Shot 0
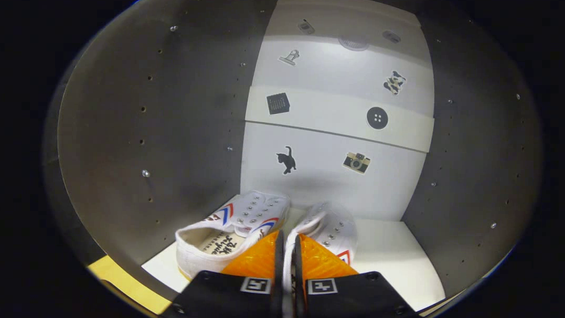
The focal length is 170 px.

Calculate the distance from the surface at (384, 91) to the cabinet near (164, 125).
Roughly 0.315 m
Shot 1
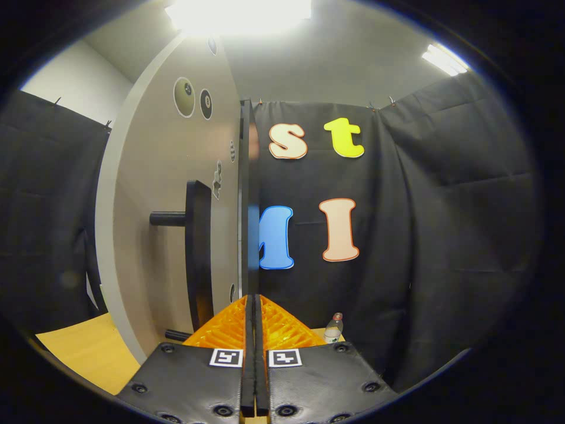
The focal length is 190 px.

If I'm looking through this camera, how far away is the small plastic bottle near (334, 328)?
Roughly 0.526 m
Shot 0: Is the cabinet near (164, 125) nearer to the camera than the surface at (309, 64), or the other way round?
The cabinet near (164, 125)
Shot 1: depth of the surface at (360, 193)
Roughly 0.846 m
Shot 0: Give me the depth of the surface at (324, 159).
Roughly 0.275 m
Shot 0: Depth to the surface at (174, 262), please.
Roughly 0.123 m
